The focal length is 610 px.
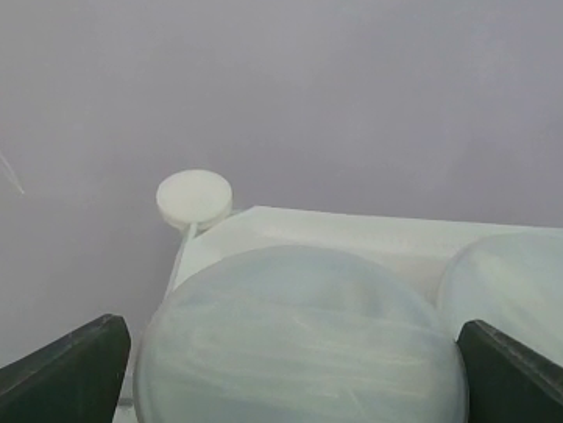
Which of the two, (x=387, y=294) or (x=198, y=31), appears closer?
(x=387, y=294)

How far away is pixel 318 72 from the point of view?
0.343 m

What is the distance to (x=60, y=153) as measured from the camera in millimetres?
392

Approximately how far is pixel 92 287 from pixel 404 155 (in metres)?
0.267

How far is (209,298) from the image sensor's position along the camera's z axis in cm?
14.9

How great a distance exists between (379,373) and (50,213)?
0.346m

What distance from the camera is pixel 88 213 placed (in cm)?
42.7

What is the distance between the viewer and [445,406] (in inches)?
5.24

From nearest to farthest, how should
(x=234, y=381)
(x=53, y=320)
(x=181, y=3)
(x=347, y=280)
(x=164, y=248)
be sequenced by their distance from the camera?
(x=234, y=381) → (x=347, y=280) → (x=181, y=3) → (x=164, y=248) → (x=53, y=320)

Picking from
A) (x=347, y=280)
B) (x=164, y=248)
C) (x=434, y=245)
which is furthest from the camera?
(x=164, y=248)

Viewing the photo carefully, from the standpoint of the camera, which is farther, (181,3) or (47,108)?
(47,108)

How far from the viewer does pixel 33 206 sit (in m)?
0.425

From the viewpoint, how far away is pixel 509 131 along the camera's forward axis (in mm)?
362

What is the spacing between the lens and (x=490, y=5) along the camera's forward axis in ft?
1.019

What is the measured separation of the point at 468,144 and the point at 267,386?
275mm

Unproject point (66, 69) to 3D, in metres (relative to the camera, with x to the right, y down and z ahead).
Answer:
(-0.120, -0.079, 0.350)

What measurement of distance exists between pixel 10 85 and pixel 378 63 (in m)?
0.211

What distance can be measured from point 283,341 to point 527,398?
60 millimetres

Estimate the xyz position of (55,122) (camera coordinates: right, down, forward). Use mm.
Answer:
(-137, -53, 376)

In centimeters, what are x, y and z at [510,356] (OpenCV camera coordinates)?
(4.4, 2.8, 11.2)

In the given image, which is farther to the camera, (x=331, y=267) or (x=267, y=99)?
(x=267, y=99)

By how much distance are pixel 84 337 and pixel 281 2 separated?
234mm

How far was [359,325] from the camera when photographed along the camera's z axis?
14.8 cm
